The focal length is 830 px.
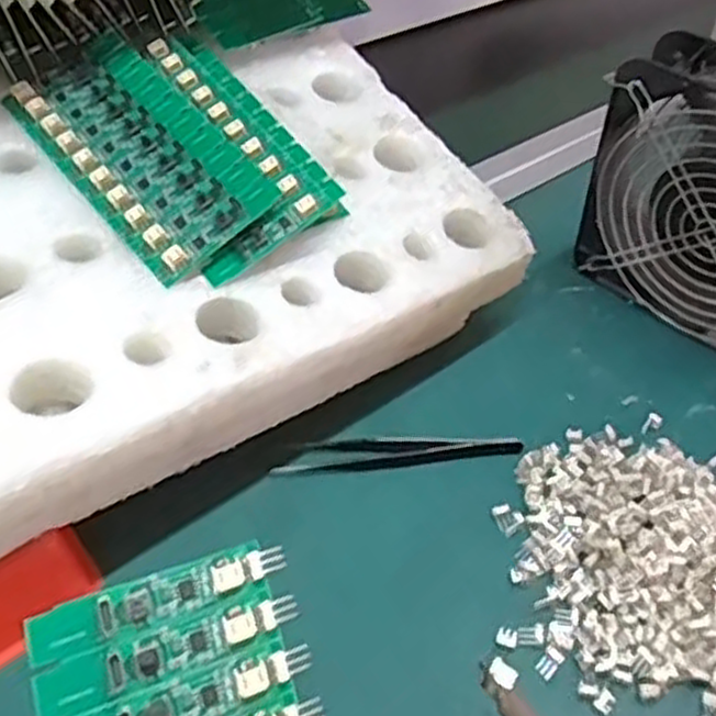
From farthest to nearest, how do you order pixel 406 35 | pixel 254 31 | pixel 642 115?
pixel 406 35
pixel 254 31
pixel 642 115

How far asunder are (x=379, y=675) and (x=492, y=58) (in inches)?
22.51

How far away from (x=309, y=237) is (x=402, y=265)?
0.046m

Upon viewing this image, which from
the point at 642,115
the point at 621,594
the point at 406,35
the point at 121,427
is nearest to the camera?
the point at 121,427

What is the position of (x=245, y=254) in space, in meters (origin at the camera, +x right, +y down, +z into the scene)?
(-0.047, -0.045, 0.360)

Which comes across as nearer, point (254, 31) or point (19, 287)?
point (19, 287)

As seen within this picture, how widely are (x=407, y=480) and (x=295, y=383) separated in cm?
8.2

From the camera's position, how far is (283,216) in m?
0.365

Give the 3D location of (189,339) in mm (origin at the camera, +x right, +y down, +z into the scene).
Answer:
(-65, -8, 340)

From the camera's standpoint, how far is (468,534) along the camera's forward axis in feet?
1.275

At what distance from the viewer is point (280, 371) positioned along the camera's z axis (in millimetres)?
350

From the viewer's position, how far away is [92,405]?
0.316 meters

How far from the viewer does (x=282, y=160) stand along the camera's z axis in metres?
0.376

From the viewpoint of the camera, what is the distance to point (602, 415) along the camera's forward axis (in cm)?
42.7

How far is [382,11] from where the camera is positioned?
69.3cm

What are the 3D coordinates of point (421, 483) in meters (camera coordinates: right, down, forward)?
(0.031, 0.058, 0.406)

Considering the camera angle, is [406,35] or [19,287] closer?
[19,287]

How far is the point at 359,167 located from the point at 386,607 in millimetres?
210

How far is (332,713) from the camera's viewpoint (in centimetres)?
33.8

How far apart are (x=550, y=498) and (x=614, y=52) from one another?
442 mm

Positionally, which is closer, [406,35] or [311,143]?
[311,143]

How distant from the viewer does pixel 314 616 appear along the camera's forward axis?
362 millimetres

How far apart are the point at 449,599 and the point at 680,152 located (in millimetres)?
240
